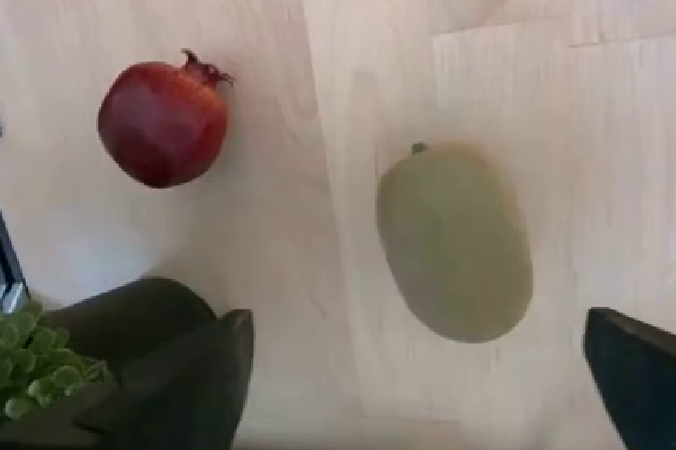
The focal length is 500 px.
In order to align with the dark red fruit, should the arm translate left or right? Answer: left
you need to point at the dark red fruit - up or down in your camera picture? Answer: up
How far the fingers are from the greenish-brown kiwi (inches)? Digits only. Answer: 2.2
